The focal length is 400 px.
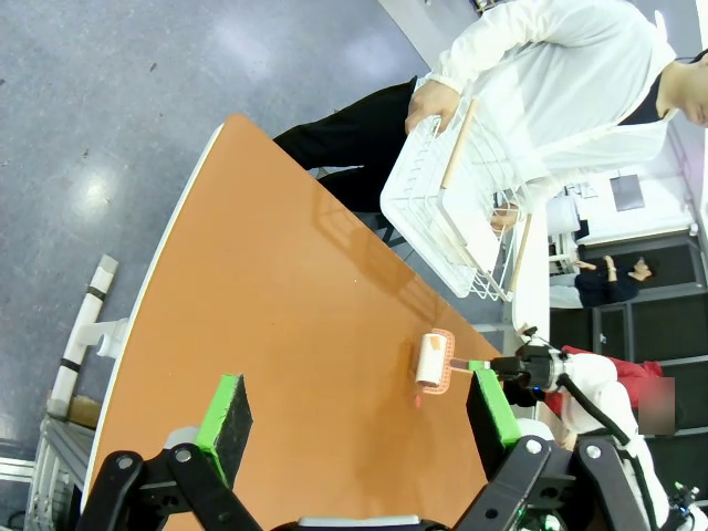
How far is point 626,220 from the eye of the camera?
138.89 inches

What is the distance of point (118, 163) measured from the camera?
102.4 cm

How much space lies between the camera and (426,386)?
0.76 meters

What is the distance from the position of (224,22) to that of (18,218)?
1130 mm

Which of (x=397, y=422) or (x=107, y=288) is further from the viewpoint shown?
(x=107, y=288)

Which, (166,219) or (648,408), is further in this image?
(648,408)

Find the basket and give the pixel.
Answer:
[443,211]

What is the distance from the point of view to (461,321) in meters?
1.04

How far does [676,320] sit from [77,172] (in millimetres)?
4366

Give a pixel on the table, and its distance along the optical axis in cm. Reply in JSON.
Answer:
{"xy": [277, 331], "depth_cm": 54.3}

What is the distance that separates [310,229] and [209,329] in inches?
9.32

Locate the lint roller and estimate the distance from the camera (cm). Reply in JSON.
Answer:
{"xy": [428, 363], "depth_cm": 75.8}

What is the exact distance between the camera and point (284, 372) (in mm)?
543

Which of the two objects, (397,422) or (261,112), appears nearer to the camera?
(397,422)

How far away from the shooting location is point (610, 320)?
3340 mm

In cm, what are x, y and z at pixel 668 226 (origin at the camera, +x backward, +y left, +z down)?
(-320.2, -323.5, -46.5)

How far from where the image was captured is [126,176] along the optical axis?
1.04 metres

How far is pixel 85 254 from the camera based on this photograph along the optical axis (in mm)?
927

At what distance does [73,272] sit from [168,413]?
755mm

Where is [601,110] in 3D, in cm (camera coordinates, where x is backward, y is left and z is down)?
(-66.9, -50.9, -33.2)
